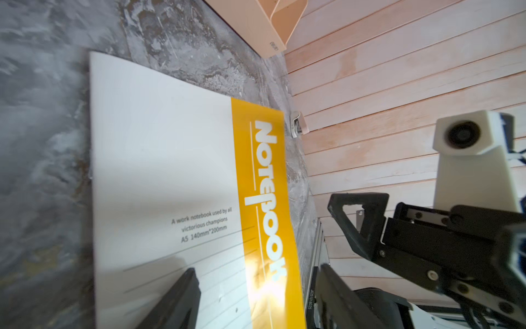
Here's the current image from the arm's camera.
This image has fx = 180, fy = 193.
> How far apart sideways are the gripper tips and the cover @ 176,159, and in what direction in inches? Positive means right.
-2.1
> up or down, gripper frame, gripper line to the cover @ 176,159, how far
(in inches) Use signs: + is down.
-1.5
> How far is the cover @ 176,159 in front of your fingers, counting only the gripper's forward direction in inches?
1.8
